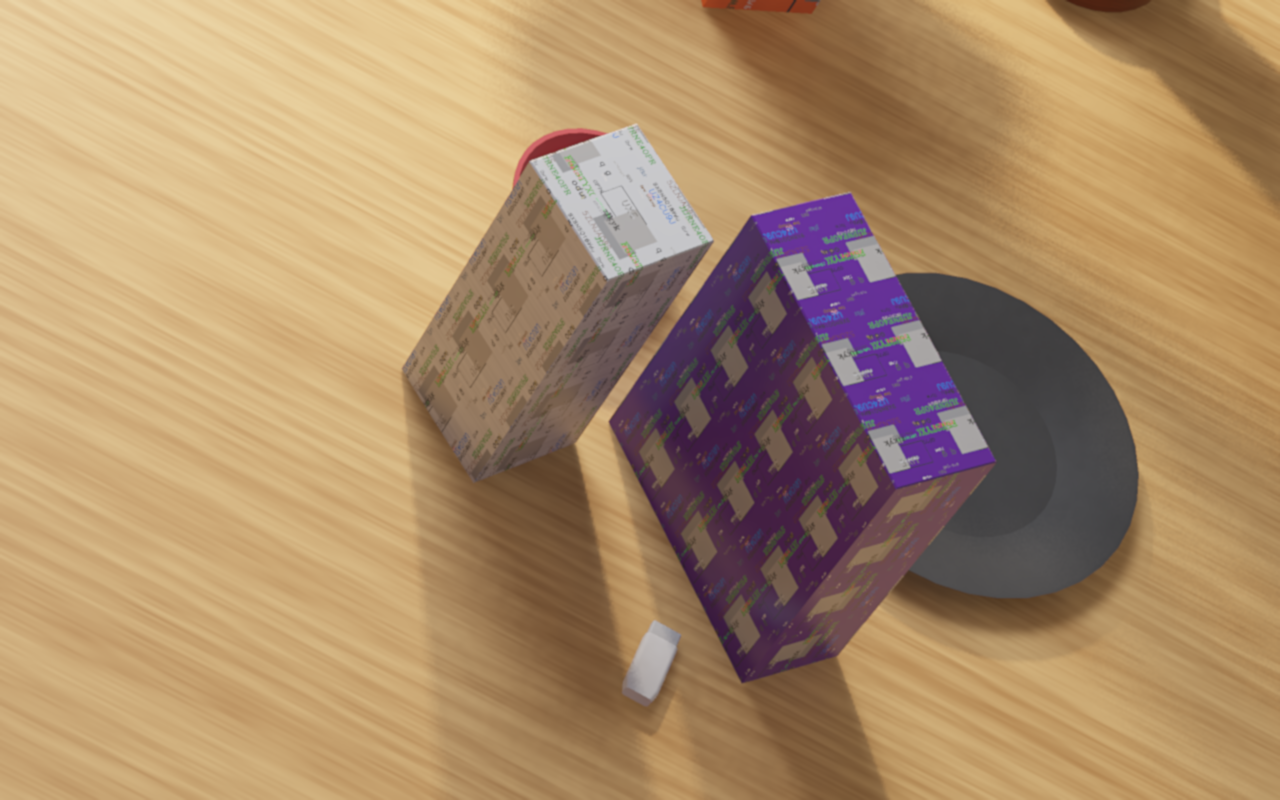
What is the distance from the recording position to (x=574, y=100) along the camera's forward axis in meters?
2.866

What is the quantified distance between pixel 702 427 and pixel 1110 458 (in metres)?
0.295

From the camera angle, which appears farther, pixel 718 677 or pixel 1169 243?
pixel 1169 243

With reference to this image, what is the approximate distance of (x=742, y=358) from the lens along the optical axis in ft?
8.619

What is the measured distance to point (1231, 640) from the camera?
2.835 m

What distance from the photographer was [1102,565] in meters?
2.808

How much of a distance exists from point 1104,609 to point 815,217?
1.116 ft

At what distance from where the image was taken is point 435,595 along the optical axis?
265.5 cm

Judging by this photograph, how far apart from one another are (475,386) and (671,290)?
12.9 cm

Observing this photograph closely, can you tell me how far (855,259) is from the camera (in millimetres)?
2601

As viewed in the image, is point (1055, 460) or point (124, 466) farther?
point (1055, 460)

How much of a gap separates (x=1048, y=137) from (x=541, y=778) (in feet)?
1.920

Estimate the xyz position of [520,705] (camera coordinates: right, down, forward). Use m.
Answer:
(-0.062, 0.160, 2.638)

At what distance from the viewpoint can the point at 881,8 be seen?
9.806 ft

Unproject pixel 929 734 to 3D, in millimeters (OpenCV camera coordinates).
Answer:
(156, 181, 2724)

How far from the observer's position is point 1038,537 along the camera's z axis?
110.73 inches
